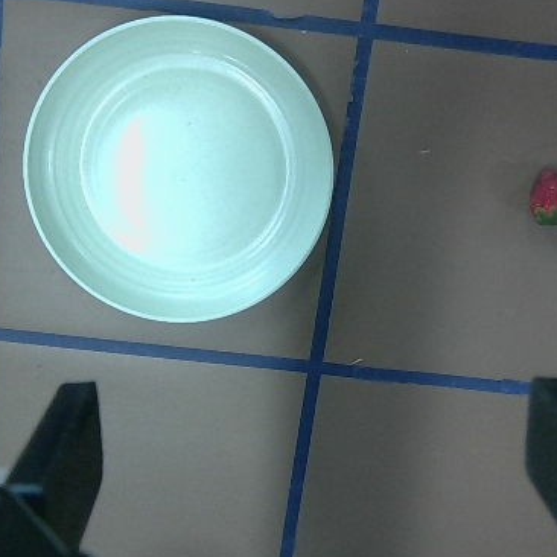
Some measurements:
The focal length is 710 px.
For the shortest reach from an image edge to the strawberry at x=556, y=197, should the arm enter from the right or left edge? Right
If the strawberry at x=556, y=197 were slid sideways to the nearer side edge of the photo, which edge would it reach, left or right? Right
